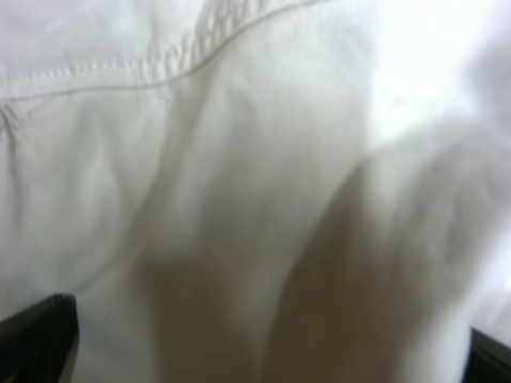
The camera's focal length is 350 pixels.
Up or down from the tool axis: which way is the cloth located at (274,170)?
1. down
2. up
2
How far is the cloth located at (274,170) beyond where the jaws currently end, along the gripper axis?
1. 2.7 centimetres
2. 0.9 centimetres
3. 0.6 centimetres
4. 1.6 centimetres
1
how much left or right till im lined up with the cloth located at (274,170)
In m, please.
0.011 metres right.
